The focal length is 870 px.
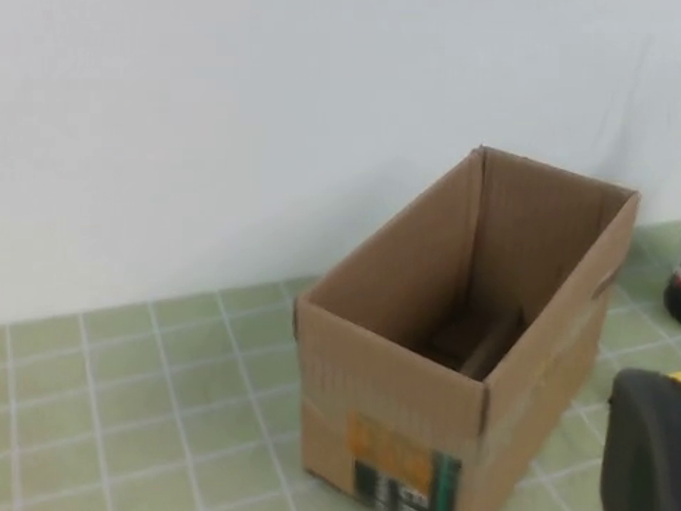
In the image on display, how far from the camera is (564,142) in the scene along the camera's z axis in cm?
64.9

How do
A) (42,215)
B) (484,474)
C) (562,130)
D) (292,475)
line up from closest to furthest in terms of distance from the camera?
(484,474) → (292,475) → (42,215) → (562,130)

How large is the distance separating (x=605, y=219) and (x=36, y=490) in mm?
364

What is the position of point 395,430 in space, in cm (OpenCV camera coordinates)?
(2.7, 8.6, 42.6)

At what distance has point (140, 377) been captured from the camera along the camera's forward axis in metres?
0.573

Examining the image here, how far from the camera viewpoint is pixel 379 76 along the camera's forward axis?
0.576m

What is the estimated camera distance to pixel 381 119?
596 mm

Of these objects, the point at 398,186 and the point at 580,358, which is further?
the point at 398,186

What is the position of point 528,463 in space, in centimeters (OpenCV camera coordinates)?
(10.9, 12.0, 50.1)

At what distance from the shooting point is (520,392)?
421mm

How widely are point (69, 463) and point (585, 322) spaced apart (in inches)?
12.29

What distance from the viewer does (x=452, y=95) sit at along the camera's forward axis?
0.598 m

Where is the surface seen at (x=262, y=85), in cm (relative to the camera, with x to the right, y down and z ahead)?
(-5.0, -10.9, 55.8)

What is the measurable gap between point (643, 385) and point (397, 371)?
0.982ft

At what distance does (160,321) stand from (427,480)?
0.261 m

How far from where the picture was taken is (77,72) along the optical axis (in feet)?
1.719

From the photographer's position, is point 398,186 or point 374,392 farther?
point 398,186

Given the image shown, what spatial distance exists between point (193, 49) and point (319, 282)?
0.613ft

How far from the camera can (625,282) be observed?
648 millimetres

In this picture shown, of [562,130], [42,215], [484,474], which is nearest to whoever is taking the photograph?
[484,474]

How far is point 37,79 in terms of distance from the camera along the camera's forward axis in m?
0.521

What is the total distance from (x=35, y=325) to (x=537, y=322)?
1.218ft

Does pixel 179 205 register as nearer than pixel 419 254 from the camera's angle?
No
